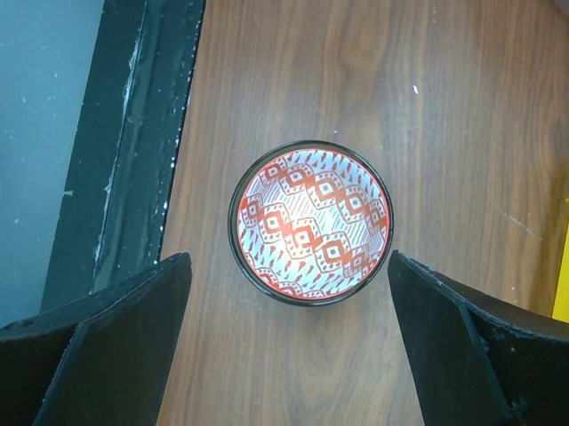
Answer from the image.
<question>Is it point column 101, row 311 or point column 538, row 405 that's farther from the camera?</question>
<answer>point column 101, row 311</answer>
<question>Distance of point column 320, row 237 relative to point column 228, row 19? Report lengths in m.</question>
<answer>0.25 meters</answer>
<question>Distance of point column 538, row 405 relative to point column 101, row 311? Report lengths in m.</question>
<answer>0.09 meters</answer>
